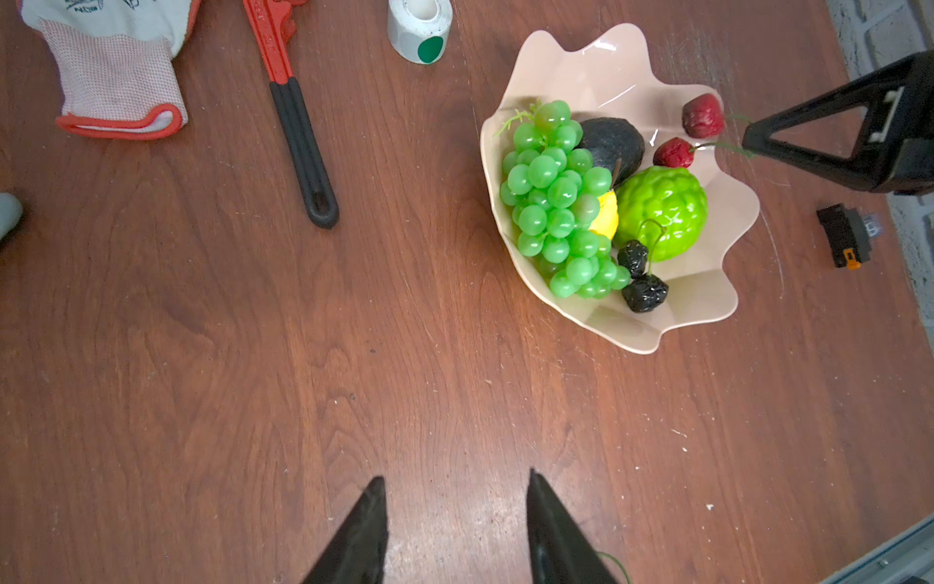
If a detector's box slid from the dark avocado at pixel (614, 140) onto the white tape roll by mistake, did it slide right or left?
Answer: left
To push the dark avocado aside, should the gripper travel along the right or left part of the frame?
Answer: right
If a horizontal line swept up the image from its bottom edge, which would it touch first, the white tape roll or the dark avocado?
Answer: the dark avocado
